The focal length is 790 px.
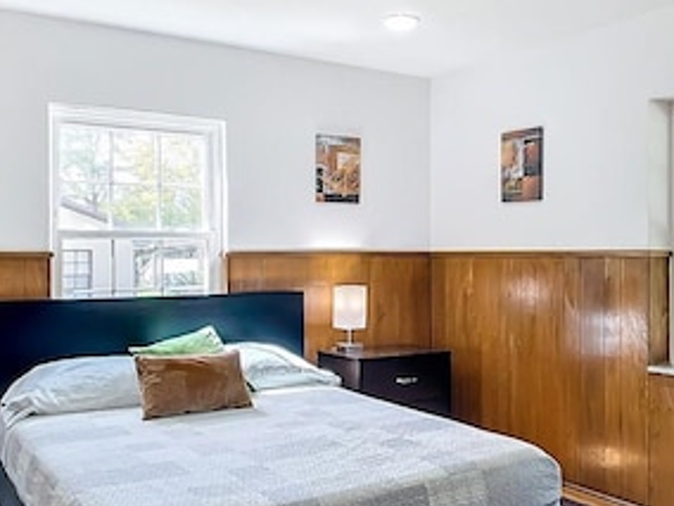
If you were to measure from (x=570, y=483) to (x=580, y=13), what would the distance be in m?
2.47

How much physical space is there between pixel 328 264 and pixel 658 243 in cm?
194

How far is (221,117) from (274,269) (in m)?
0.94

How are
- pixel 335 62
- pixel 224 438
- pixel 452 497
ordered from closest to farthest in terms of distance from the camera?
1. pixel 452 497
2. pixel 224 438
3. pixel 335 62

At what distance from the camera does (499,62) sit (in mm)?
4716

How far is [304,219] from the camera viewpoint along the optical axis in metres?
4.81

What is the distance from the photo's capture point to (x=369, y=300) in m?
5.08

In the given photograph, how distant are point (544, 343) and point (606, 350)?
424 millimetres

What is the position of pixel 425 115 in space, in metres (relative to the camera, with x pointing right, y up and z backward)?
(0.61, 0.94, -5.31)

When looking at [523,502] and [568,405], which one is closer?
[523,502]

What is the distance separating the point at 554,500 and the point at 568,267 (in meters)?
1.77

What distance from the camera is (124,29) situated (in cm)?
419

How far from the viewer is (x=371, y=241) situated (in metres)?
5.09

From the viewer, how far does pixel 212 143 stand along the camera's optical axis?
4.52 meters

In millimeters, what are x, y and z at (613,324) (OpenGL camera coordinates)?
(1422, -361, -4007)

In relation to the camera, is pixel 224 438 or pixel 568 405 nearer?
pixel 224 438

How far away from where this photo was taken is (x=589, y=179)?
4138 millimetres

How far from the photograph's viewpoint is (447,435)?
9.71 ft

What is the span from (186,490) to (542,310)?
2664mm

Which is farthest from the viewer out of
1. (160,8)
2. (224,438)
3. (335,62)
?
(335,62)

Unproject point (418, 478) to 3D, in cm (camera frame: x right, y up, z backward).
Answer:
(26, -71, -251)

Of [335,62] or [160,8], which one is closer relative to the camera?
[160,8]

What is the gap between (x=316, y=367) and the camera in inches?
179
